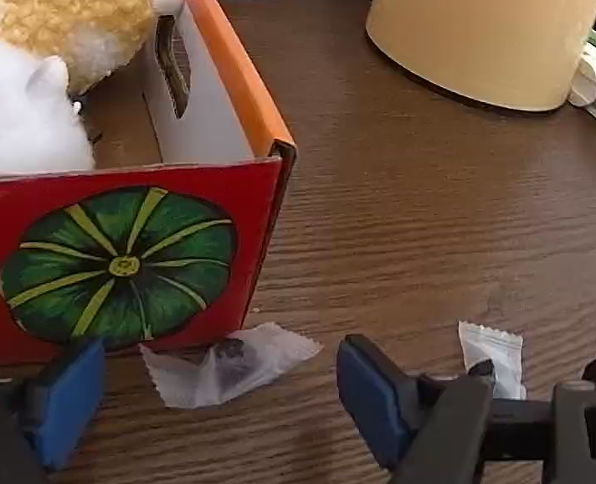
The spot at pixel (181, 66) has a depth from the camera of 227 millimeters.
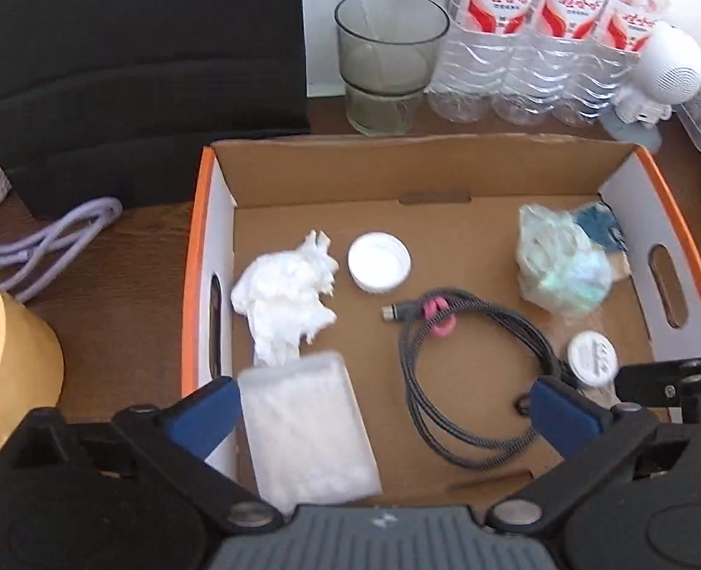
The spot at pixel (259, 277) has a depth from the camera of 285 millimeters.
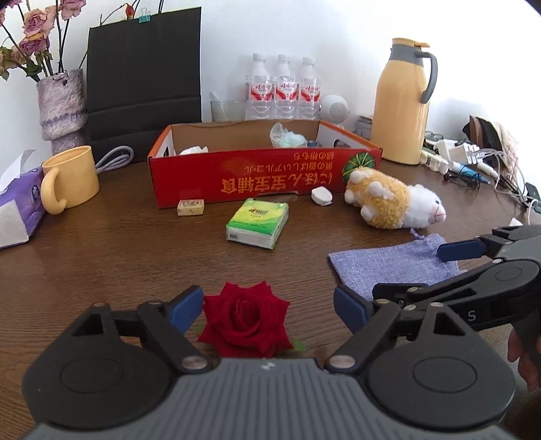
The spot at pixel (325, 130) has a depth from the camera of 508 millimeters.
